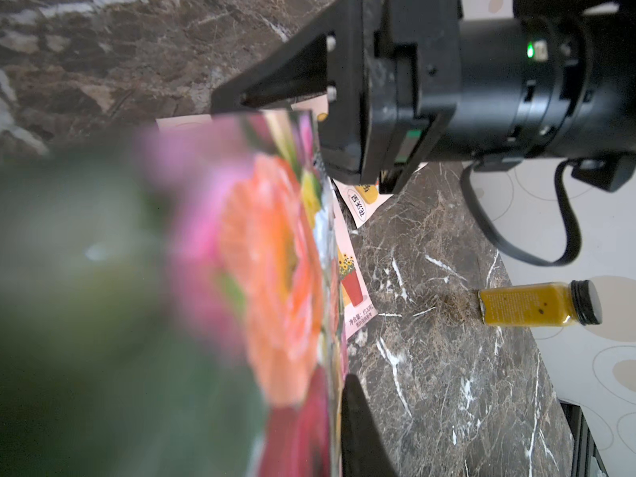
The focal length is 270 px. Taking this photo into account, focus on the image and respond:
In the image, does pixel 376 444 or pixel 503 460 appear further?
pixel 503 460

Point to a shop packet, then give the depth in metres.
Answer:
[352, 285], 0.220 metres

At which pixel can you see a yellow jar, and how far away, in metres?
[533, 307], 0.283 metres

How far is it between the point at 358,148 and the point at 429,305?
0.22 m

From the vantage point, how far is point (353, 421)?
71mm

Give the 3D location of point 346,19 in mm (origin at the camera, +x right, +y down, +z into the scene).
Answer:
(12, -85, 110)

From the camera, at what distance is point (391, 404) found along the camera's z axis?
21.8 cm

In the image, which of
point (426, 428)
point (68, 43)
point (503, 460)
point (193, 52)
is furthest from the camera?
point (503, 460)

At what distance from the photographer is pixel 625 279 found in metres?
0.36

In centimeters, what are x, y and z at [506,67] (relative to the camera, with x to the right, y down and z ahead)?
(7.3, -6.2, 10.0)

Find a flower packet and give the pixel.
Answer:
[268,269]

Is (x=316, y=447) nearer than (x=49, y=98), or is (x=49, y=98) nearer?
(x=316, y=447)

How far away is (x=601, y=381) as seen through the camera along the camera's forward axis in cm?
42.1

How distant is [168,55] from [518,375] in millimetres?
502

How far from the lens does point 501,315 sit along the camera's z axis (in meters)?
0.31

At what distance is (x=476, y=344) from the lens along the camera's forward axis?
30.9 cm

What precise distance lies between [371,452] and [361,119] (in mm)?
102

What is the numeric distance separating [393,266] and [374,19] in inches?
7.50

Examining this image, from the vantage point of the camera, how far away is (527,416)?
34.4 centimetres

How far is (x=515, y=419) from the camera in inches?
12.78
